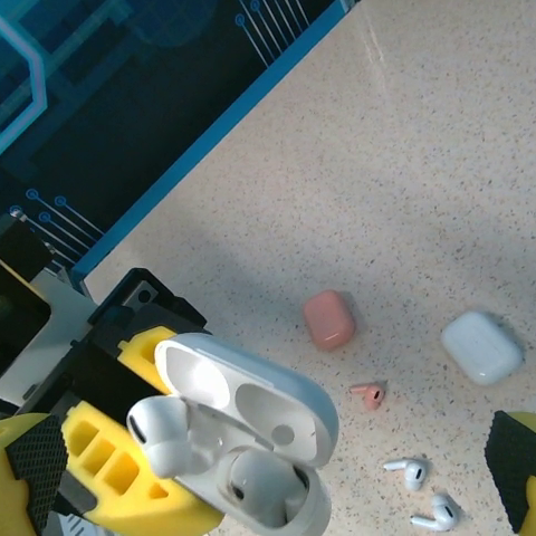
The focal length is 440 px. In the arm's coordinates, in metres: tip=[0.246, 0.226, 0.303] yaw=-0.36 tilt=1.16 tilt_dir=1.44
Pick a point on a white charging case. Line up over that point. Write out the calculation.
White charging case: at (250, 402)
Where the gripper would land: (327, 464)
Offset right in the image ≈ -0.015 m
Offset up in the image ≈ 0.015 m
Image right, in the arm's axes = (cos(yaw), sin(yaw)) = (cos(-0.36), sin(-0.36)) = (0.936, -0.352)
Image up, in the arm's axes = (-sin(yaw), cos(yaw)) = (0.352, 0.936)
Move = offset right × image right + offset up × image up = -0.015 × (0.936, -0.352) + 0.015 × (0.352, 0.936) = (-0.009, 0.019) m
Target = tip + move = (0.246, 0.226) + (-0.009, 0.019) = (0.237, 0.245) m
Distance to move = √((-0.009)² + 0.019²) = 0.021 m
Lined up already (within 0.02 m)? 0.021 ≥ 0.02, so no
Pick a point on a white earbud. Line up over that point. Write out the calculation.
White earbud: at (443, 507)
Where the gripper would land: (327, 464)
Offset right in the image ≈ -0.010 m, ignoring height (the point only appears right of the landing spot because of the viewpoint)
Offset up in the image ≈ 0.022 m, ignoring height (the point only appears below the landing spot because of the viewpoint)
Image right, in the arm's axes = (cos(yaw), sin(yaw)) = (cos(-0.36), sin(-0.36)) = (0.936, -0.352)
Image up, in the arm's axes = (-sin(yaw), cos(yaw)) = (0.352, 0.936)
Move = offset right × image right + offset up × image up = -0.010 × (0.936, -0.352) + 0.022 × (0.352, 0.936) = (-0.002, 0.024) m
Target = tip + move = (0.246, 0.226) + (-0.002, 0.024) = (0.244, 0.250) m
Distance to move = √((-0.002)² + 0.024²) = 0.024 m
Lined up already (within 0.02 m)? 0.024 ≥ 0.02, so no
